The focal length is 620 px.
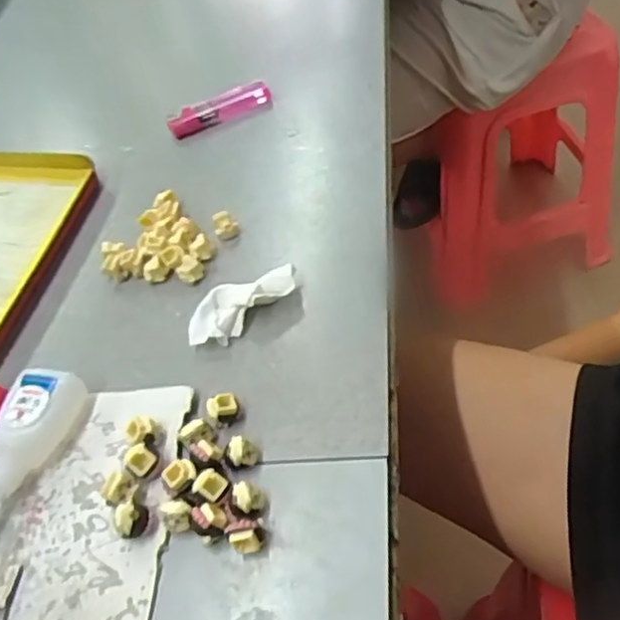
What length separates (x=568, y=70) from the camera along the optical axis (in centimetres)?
99.9

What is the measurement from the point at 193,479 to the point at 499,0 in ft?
2.735

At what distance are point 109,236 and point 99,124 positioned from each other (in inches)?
21.96

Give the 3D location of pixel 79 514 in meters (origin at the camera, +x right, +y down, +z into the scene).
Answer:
(-0.110, 0.099, 0.305)

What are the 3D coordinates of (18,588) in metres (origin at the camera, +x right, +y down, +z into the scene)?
(-0.130, 0.126, 0.285)

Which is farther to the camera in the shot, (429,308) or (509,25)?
(429,308)

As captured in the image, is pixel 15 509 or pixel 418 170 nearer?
pixel 15 509

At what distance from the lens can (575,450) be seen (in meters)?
0.375

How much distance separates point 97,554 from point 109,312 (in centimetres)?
15.3

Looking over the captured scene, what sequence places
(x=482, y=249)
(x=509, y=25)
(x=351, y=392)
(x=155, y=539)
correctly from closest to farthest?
(x=155, y=539) → (x=351, y=392) → (x=509, y=25) → (x=482, y=249)

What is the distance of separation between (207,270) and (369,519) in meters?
0.195

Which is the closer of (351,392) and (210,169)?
(351,392)

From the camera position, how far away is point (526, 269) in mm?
1366

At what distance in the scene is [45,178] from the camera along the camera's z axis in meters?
0.492

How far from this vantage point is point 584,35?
98.1 cm

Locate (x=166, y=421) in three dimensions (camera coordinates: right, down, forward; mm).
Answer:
(-72, 58, 325)

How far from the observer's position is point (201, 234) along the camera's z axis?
403 mm

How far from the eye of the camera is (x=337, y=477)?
29.3cm

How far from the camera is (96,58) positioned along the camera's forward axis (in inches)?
33.48

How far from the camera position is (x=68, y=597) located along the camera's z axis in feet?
0.912

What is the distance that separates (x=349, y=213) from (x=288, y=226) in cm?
4.1

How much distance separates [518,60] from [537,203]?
676mm

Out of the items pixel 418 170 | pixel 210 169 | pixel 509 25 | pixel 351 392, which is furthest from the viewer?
pixel 418 170
